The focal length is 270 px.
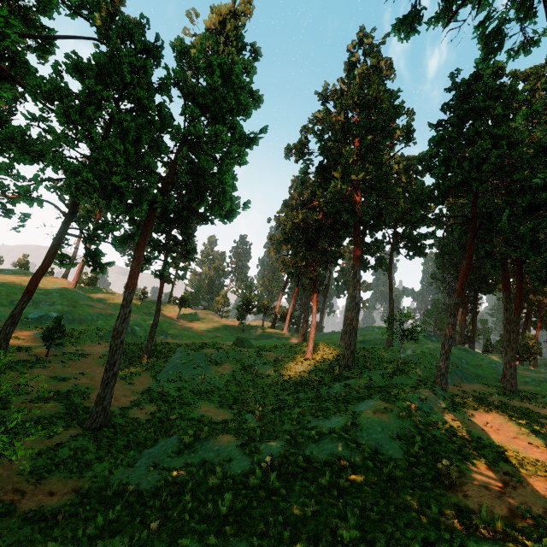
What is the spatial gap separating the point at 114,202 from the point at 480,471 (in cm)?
1967

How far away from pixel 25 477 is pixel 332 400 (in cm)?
1504

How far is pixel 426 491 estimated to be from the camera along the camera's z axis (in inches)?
338

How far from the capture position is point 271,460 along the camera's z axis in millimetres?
9836

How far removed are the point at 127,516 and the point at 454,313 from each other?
2488cm

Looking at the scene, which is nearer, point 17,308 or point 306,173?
point 17,308

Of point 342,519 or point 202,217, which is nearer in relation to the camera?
point 342,519

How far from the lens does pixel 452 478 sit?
9477 millimetres

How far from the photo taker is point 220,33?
67.9ft

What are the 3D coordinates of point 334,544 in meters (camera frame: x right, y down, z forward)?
(1.45, 6.42, 6.49)

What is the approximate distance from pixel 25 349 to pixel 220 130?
25.1 metres

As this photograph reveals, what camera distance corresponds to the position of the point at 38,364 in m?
21.7

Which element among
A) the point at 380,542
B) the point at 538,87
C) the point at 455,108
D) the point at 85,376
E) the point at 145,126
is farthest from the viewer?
the point at 538,87

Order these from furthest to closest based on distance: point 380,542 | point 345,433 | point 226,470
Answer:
point 345,433, point 226,470, point 380,542

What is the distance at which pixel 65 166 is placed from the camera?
48.0 ft

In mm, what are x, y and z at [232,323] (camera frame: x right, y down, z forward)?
(-8672, 10460, 57219)

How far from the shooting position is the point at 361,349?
36.0 m

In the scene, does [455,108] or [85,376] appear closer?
[85,376]

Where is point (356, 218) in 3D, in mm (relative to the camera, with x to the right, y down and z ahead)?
(8446, -5587, 27719)

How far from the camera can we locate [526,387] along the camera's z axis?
97.2 ft

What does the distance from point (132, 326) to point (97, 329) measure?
14.1 feet

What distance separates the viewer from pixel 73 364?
23.5 m

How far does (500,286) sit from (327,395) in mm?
53806
